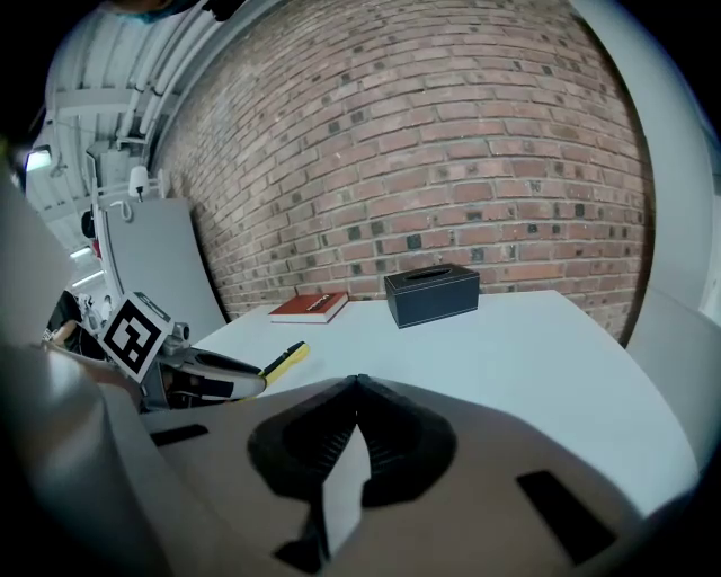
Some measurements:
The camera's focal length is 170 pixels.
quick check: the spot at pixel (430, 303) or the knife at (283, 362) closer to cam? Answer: the knife at (283, 362)
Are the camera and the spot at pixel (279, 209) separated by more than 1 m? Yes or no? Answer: no
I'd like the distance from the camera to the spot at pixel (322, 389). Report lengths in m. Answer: 0.090 m
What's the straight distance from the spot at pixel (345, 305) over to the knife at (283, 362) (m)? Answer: 0.369 m
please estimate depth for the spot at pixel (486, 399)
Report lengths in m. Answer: 0.168 m
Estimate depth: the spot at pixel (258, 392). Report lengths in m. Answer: 0.170 m
